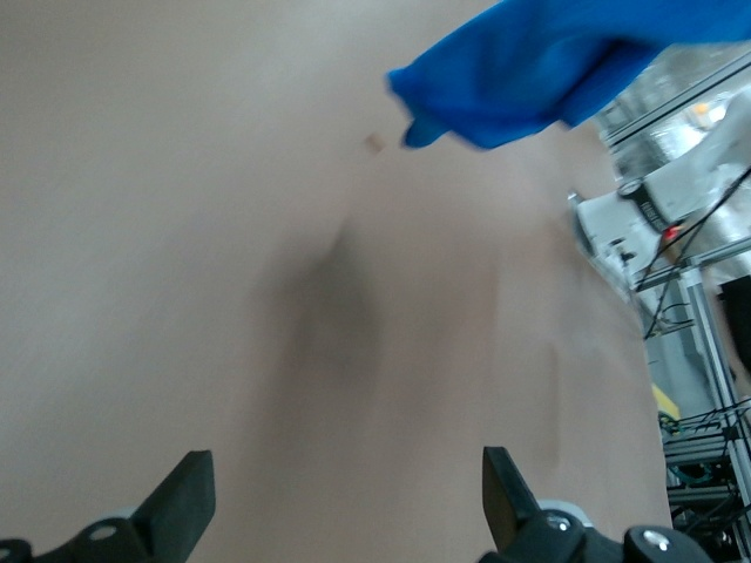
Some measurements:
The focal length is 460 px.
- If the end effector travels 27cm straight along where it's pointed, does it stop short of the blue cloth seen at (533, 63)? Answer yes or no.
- no
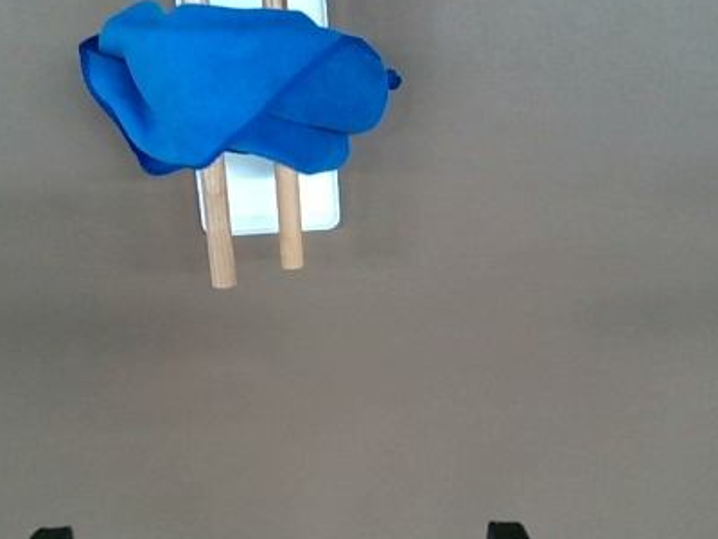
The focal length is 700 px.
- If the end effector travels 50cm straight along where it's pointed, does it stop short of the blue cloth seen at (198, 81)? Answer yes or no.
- no
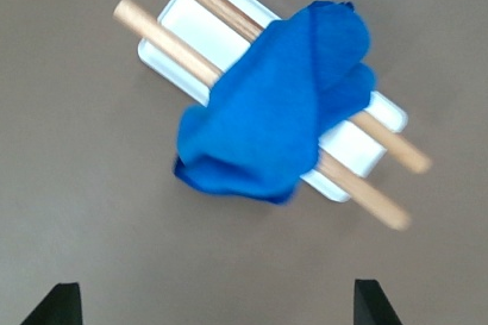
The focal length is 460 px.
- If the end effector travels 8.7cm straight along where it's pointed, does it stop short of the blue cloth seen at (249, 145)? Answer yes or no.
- yes
